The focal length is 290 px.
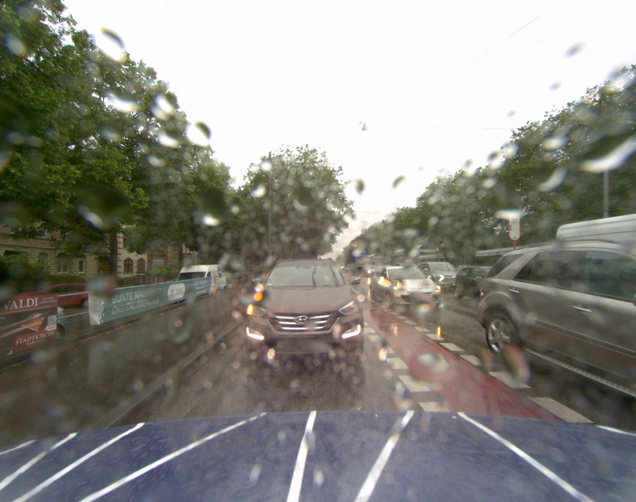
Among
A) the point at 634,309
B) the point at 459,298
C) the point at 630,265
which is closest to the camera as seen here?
the point at 634,309

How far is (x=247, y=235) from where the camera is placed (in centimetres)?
5124

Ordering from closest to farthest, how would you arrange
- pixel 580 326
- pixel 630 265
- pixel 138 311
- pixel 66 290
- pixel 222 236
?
pixel 630 265 < pixel 580 326 < pixel 138 311 < pixel 66 290 < pixel 222 236

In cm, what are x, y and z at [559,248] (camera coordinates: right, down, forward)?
(591, -5, 716)

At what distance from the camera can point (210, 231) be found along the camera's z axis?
29.1 meters

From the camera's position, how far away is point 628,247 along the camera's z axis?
5.66m

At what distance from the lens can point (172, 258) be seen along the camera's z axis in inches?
2182

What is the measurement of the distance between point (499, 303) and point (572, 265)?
4.12 ft

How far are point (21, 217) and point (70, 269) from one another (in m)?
30.0

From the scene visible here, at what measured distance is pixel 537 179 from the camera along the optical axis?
35.9m

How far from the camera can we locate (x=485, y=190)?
56.1 meters

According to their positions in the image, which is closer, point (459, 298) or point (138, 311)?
point (138, 311)

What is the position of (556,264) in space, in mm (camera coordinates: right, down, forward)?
(3029, 178, 3711)

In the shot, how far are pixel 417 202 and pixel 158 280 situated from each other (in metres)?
62.8

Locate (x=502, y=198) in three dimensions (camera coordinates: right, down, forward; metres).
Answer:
(23.56, -6.63, 37.74)

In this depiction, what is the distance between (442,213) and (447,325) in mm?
52305

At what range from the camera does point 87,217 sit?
11336 millimetres

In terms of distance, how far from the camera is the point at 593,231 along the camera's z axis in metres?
6.40

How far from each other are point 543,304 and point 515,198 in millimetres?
40738

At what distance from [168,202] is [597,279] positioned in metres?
22.6

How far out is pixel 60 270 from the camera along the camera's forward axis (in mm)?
31390

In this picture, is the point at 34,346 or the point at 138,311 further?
the point at 138,311

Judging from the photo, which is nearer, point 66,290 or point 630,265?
point 630,265
